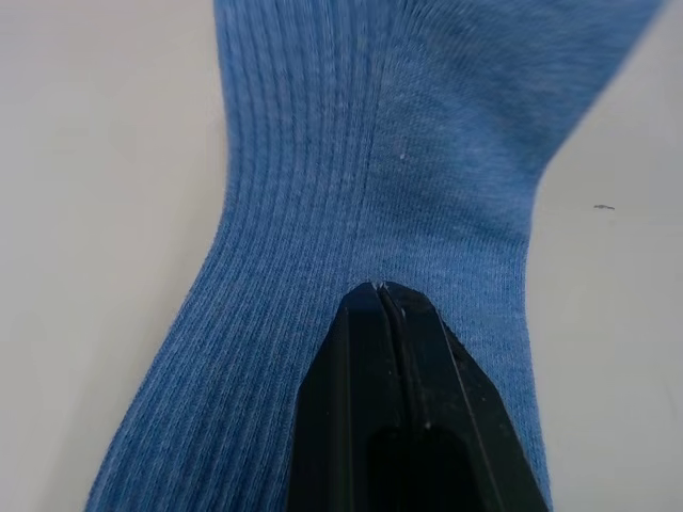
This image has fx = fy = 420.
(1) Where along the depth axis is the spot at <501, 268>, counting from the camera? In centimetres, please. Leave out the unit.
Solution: 10.3
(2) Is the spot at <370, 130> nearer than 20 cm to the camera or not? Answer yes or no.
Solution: yes
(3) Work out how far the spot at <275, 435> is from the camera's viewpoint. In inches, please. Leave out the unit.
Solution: 3.2
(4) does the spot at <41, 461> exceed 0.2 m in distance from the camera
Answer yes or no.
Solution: no
